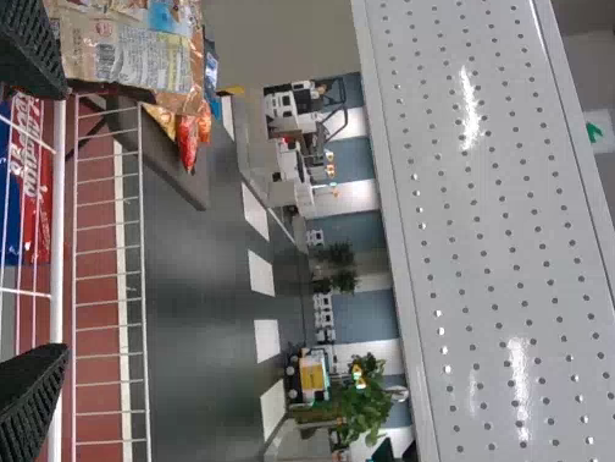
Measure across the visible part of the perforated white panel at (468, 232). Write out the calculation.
Real span ≈ 19.2 cm
Opposite edges: (388, 245), (609, 212)
Span in the image = sqrt((609 - 388)^2 + (245 - 212)^2) = 223 px
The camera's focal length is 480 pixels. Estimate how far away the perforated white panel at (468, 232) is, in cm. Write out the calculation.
Distance from the camera = focal length * real span / span in the image = 480 * 19.2 / 223 = 41.3 cm
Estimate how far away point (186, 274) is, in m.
3.97
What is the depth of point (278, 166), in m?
7.26
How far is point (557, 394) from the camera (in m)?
0.39
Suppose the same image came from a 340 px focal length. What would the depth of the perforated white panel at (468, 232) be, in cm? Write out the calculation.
Distance from the camera = focal length * real span / span in the image = 340 * 19.2 / 223 = 29.3 cm
